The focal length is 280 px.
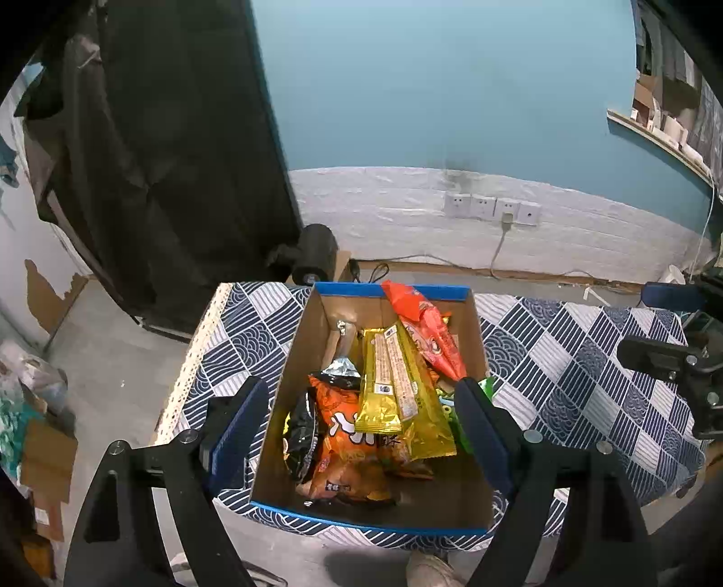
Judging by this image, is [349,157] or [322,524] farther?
[349,157]

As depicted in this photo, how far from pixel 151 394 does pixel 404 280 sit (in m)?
1.08

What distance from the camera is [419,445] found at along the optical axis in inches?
8.04

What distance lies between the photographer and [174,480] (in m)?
0.05

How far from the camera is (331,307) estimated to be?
1.412 ft

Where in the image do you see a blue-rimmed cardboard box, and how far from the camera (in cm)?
[354,289], 39.6 cm

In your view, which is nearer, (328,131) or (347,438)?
(347,438)

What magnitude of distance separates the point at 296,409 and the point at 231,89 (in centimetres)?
68.7

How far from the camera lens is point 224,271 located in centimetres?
61.0

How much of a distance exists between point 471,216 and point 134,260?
96.3cm

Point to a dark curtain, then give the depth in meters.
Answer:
(157,158), 0.357 meters

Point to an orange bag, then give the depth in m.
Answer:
(347, 428), 0.254 m

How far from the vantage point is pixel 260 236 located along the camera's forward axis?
2.421ft

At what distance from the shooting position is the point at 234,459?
0.235 feet

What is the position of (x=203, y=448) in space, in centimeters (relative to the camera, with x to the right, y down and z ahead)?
(-4.7, 4.5, 6.3)

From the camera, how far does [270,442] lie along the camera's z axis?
0.821 ft

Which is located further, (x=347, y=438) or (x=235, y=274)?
(x=235, y=274)

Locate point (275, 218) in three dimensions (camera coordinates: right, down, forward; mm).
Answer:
(-261, -230, 801)

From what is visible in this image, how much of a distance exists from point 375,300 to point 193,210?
412mm

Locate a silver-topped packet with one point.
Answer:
[341, 356]

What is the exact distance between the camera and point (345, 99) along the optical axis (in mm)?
633

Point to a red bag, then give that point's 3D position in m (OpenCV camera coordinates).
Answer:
(429, 329), at (0.078, 0.041, 0.310)

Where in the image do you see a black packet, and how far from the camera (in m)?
(299, 428), 0.266 m
